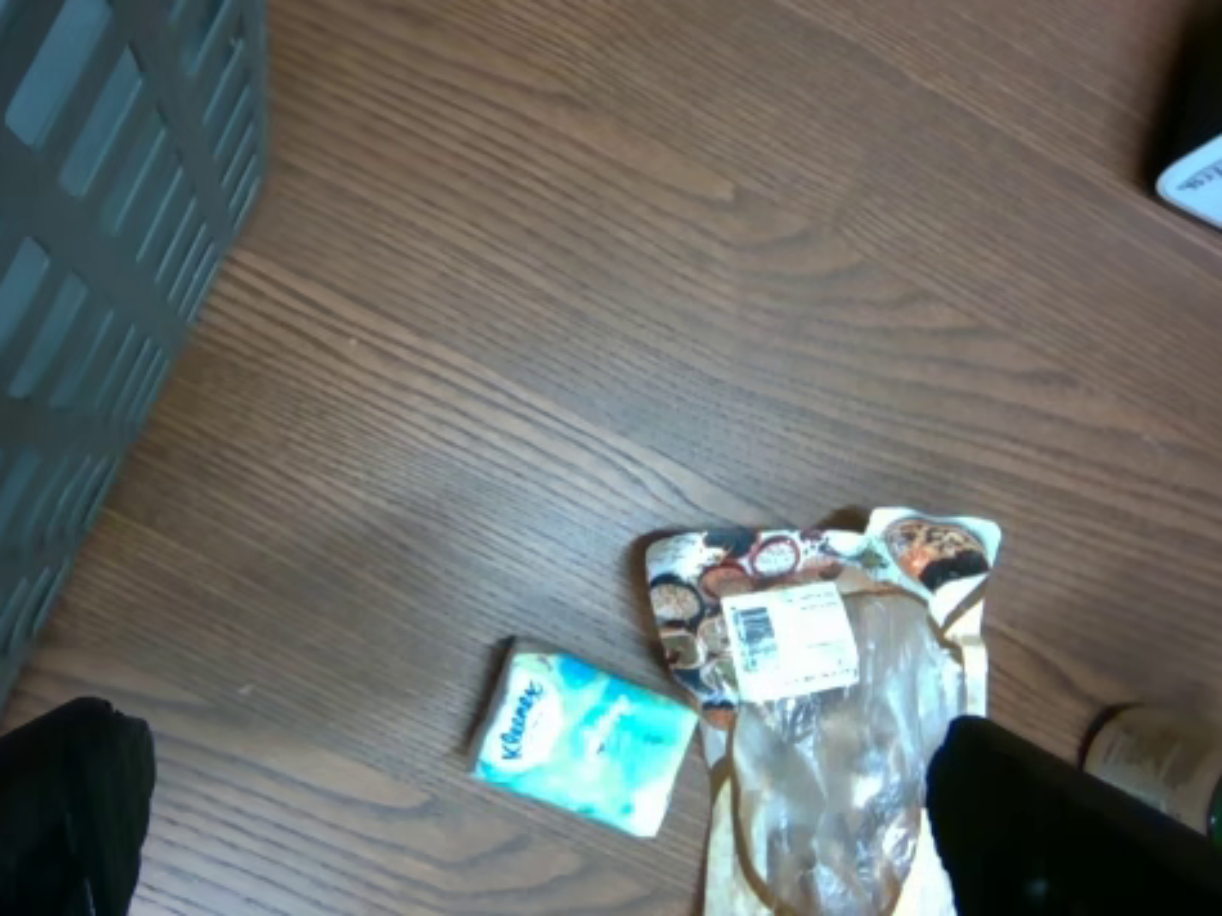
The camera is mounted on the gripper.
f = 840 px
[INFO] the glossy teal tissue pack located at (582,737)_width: 5.1 centimetres
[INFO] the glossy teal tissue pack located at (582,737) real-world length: 7.5 centimetres
